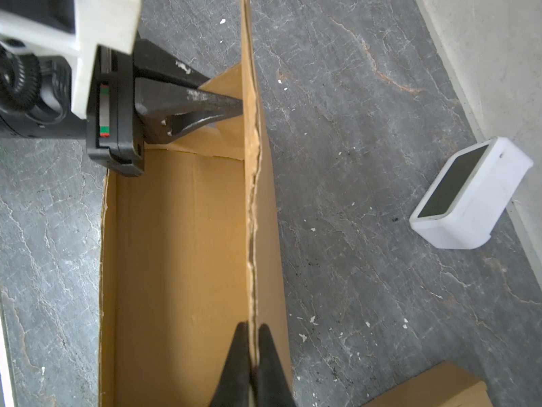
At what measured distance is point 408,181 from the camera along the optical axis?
1.172 feet

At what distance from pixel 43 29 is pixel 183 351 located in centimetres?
27.7

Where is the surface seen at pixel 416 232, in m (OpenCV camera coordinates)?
(0.208, 0.040, 0.347)

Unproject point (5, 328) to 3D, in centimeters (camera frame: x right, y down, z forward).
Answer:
(-33.2, 14.6, 25.8)

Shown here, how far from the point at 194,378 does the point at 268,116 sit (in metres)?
0.330

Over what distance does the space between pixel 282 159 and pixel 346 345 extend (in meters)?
0.252

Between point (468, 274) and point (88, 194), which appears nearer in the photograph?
point (88, 194)

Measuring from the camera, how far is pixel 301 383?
0.297 metres

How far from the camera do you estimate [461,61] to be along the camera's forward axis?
0.399 meters

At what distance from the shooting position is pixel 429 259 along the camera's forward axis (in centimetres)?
34.4

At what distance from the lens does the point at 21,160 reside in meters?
0.288

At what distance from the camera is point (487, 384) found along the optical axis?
0.329m

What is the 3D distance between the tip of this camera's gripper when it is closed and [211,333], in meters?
0.196

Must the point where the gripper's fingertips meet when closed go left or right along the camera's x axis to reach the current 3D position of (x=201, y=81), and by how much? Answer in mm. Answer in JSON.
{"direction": "left", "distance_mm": 44}

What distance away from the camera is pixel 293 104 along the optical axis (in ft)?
1.155

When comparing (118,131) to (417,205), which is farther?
(417,205)

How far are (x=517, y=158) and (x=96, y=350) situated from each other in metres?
0.553

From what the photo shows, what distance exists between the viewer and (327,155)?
13.65 inches

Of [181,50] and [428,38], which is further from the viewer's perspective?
[428,38]

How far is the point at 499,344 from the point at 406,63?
407 millimetres

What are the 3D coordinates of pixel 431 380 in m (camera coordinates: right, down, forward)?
(0.199, 0.206, 0.300)

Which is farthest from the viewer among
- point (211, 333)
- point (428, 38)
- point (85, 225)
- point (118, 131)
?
point (428, 38)

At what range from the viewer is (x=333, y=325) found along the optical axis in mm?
312

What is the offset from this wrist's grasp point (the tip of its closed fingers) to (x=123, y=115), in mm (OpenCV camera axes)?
(-87, -104, 47)

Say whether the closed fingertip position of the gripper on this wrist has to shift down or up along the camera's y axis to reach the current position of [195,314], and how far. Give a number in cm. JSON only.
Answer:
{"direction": "down", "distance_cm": 7.0}

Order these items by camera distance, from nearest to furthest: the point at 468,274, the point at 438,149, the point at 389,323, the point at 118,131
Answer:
the point at 118,131 < the point at 389,323 < the point at 468,274 < the point at 438,149

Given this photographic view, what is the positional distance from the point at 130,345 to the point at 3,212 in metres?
0.245
